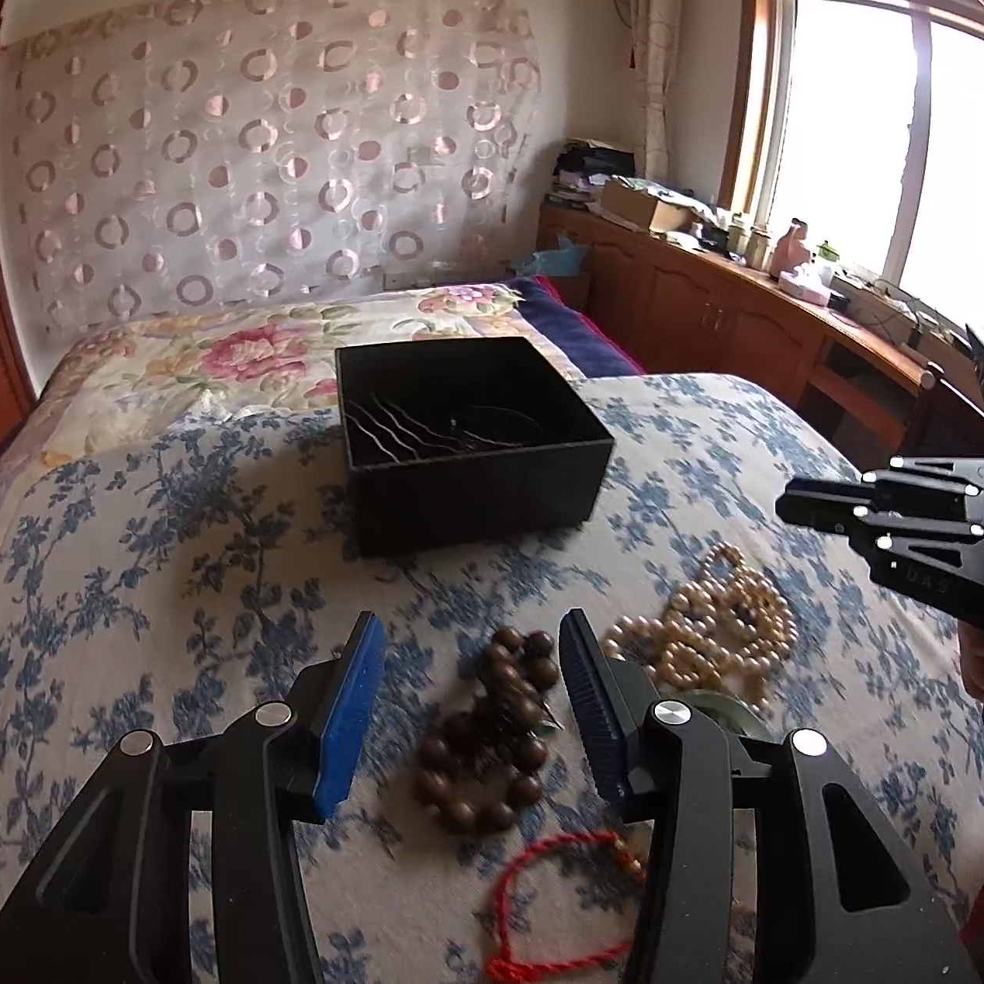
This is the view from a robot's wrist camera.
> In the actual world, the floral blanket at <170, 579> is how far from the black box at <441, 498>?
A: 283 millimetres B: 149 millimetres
B
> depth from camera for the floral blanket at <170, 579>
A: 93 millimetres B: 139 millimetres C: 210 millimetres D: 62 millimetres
C
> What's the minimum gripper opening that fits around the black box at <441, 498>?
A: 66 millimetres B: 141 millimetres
B
